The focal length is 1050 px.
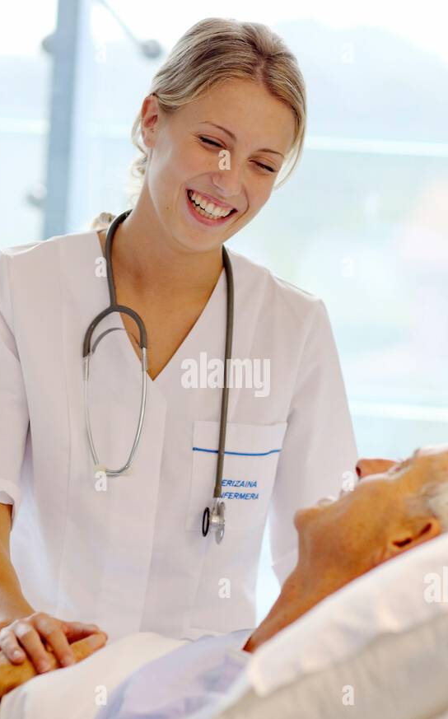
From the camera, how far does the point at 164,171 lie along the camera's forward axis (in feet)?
5.39

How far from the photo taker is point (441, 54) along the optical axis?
276 cm

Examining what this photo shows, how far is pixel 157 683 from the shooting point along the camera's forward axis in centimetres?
113

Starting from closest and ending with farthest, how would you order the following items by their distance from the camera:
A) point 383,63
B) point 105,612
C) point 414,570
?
point 414,570, point 105,612, point 383,63

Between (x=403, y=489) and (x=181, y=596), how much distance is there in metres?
0.60

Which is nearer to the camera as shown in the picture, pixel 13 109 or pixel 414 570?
pixel 414 570

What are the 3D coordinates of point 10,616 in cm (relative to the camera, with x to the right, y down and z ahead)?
(-29, 35, 140)

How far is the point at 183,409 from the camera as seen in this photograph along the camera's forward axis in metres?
1.66

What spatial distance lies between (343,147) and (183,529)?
1.50 m

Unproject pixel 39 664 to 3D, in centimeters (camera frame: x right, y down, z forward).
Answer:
(-21, 35, 119)

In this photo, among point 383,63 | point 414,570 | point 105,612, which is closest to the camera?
point 414,570

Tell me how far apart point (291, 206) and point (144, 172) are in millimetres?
1030

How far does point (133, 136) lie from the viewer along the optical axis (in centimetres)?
183

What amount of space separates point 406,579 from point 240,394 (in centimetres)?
91

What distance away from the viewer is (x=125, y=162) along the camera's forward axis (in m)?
2.91

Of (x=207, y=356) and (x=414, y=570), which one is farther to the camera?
(x=207, y=356)

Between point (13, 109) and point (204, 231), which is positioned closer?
point (204, 231)

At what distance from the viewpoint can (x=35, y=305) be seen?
1665 mm

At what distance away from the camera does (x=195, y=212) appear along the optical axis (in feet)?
5.36

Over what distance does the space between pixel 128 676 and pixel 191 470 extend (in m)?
0.53

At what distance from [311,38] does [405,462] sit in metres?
1.87

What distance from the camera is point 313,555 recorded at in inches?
46.6

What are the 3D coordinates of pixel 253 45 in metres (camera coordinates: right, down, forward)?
(0.04, -0.48, 1.63)
